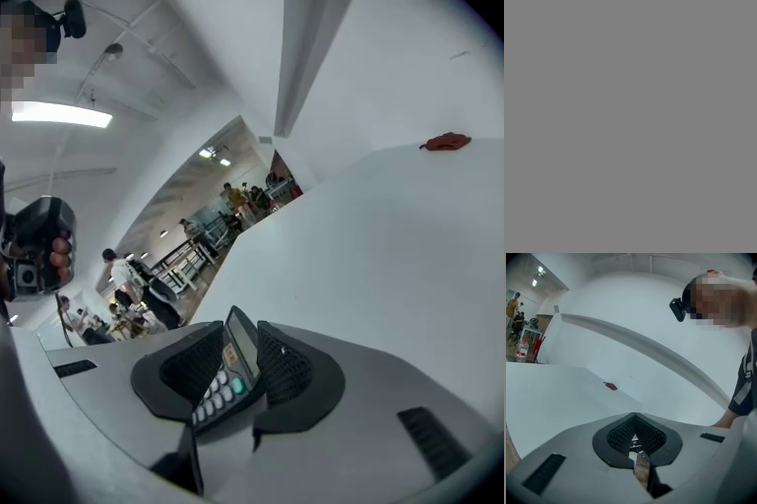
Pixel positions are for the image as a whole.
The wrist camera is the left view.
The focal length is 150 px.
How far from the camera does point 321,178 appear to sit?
1637 mm

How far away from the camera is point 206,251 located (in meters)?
3.379

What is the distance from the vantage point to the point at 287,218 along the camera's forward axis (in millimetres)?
584

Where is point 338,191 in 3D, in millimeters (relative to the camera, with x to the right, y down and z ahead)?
(311, -212, 479)

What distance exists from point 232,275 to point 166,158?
2.534 metres

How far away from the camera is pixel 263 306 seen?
0.251 m

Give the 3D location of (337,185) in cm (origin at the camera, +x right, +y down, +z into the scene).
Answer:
(34.9, -26.4, 53.8)

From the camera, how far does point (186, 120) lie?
1.661m

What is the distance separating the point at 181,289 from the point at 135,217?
1825 mm

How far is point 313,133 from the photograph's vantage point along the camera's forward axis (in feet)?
3.456

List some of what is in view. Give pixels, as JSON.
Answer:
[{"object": "calculator", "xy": [227, 376]}]

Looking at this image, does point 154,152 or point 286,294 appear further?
point 154,152

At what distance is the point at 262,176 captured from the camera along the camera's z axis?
432.4cm

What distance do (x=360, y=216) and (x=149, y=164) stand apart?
2.963m

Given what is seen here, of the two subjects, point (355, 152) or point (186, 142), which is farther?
point (186, 142)

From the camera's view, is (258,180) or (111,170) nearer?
(111,170)

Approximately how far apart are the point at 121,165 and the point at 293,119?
298.4 centimetres

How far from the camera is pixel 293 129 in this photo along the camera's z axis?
4.354ft
